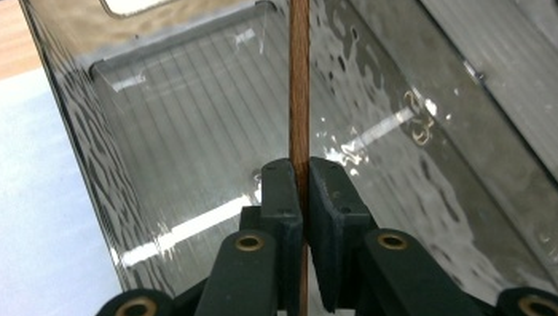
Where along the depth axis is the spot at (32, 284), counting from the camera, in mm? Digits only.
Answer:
195
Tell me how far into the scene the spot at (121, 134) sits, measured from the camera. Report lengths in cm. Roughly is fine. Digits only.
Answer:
23
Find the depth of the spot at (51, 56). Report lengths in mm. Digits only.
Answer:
175
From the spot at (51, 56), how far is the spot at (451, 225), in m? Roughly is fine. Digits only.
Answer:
0.25
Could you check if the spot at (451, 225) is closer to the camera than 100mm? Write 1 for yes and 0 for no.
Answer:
0
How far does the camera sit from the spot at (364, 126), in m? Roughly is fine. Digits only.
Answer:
0.24
